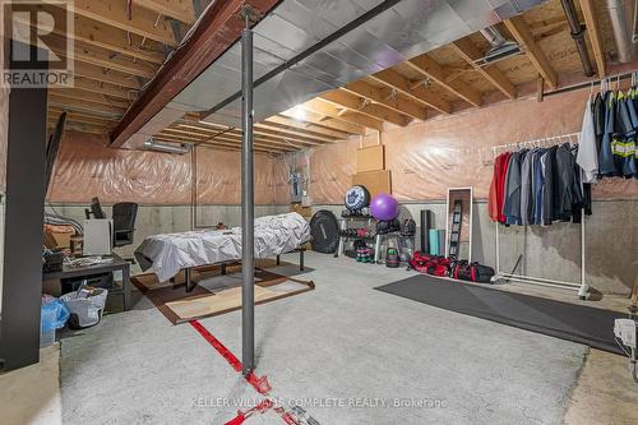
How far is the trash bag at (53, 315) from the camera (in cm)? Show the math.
Opposite edges: (55, 297), (55, 330)
Actual size: about 27.4 cm
Apparent size = 330 - 297 = 33 px
Focal length: about 270 px
Distance from the camera = focal length * actual size / apparent size = 270 * 27.4 / 33 = 224.2 cm
